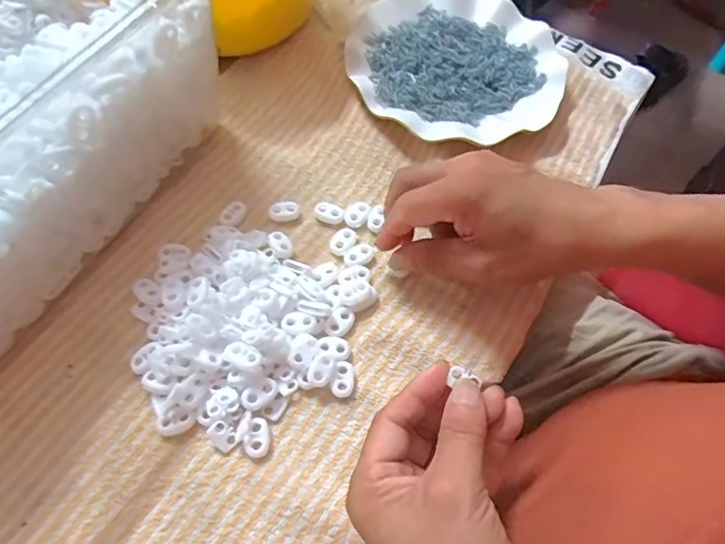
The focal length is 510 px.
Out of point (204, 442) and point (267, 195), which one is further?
point (267, 195)

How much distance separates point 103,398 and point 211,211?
14.7 centimetres

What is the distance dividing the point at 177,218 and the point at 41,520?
0.206 m

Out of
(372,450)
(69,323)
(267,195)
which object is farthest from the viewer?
(267,195)

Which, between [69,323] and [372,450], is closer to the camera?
[372,450]

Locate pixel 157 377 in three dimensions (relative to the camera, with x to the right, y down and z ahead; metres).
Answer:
(-0.123, 0.063, 0.307)

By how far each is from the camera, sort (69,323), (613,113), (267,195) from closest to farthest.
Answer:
(69,323) → (267,195) → (613,113)

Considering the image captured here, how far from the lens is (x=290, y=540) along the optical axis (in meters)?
0.278

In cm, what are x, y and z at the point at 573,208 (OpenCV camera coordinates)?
(12.1, -3.7, 29.3)

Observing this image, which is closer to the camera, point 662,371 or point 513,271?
point 513,271

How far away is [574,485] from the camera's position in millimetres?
259

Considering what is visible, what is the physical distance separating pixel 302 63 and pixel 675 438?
0.391m

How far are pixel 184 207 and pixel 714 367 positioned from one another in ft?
1.375

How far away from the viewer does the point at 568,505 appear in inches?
9.95

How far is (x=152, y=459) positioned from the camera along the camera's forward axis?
295 millimetres

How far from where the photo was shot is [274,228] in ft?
1.224

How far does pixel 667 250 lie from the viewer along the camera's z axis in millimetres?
303

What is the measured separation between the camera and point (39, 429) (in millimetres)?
297

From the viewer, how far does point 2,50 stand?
0.353 meters

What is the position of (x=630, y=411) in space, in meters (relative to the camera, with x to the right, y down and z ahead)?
(0.149, 0.078, 0.284)

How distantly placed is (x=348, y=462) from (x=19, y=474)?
0.183 meters

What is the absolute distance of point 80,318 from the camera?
13.24 inches

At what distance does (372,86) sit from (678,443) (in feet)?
1.061
